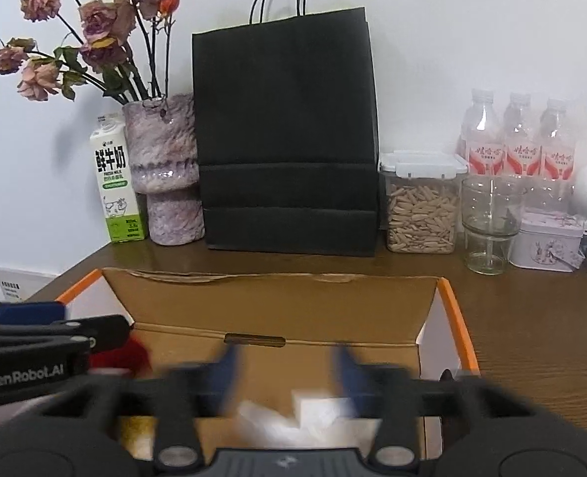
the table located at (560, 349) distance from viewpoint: 26.7 cm.
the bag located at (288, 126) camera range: 46.5 cm.
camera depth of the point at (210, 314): 33.2 cm.
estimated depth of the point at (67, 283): 48.2 cm.
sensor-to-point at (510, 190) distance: 43.7 cm.
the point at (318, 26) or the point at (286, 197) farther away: The point at (286, 197).
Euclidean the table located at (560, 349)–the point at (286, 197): 38.1 cm.
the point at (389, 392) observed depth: 7.9 cm.
